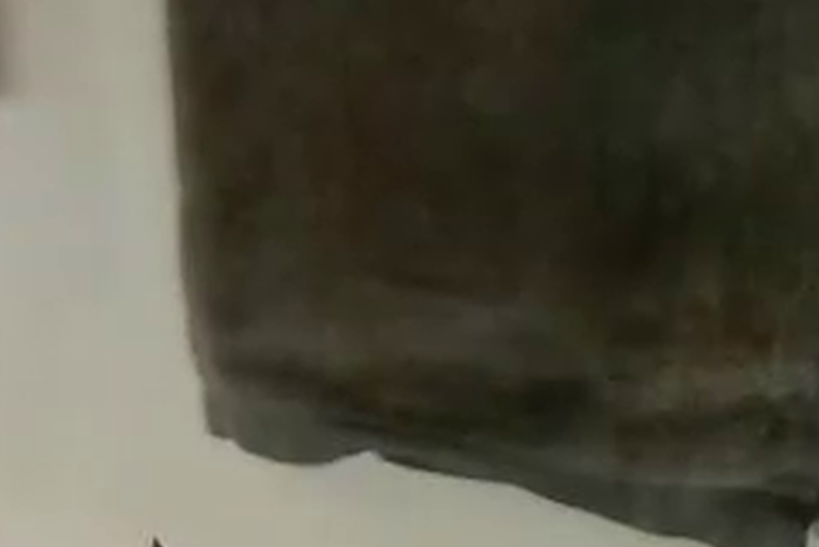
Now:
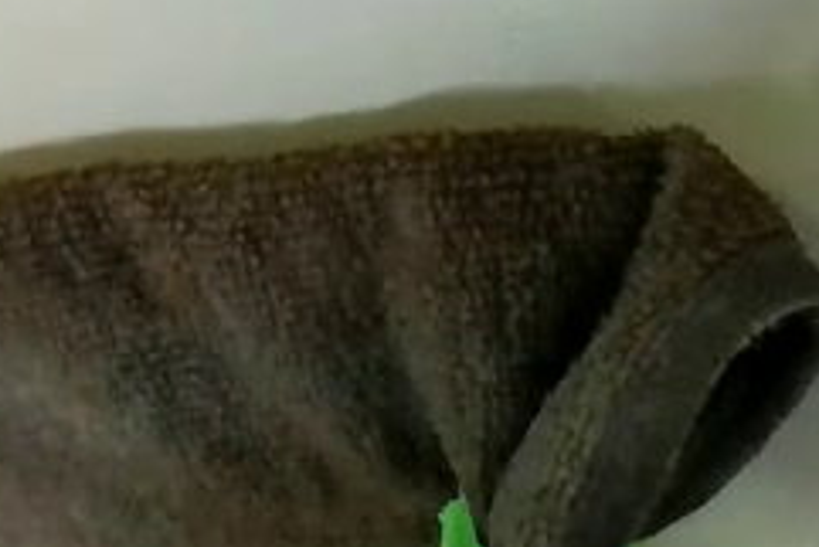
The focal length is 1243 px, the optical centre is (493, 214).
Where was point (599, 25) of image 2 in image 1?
out of view
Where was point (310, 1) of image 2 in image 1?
out of view
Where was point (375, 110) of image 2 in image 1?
out of view
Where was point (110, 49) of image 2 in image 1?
out of view
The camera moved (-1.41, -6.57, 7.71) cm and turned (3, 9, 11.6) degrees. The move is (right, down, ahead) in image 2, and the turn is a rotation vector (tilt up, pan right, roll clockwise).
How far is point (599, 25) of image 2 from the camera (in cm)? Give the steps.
In image 1: out of view, so can't triangulate
Depth by eye ≈ 13.8 cm
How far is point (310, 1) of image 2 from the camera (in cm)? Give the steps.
In image 1: out of view, so can't triangulate
Depth by eye ≈ 14.4 cm
